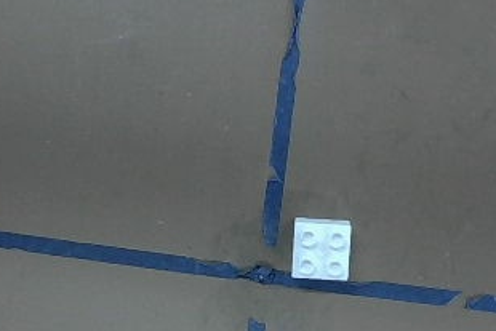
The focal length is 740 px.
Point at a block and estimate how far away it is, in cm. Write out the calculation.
Location: (319, 240)
Edges: (319, 278), (323, 219)
Apparent size = √((323 - 319)² + (278 - 219)²) = 59 px
Real size ≈ 3.3 cm
Distance = focal length · real size / apparent size = 740 · 3.3 / 59 = 41.4 cm
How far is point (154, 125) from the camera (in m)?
0.434
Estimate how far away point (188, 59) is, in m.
0.428
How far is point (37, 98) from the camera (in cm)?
43.6
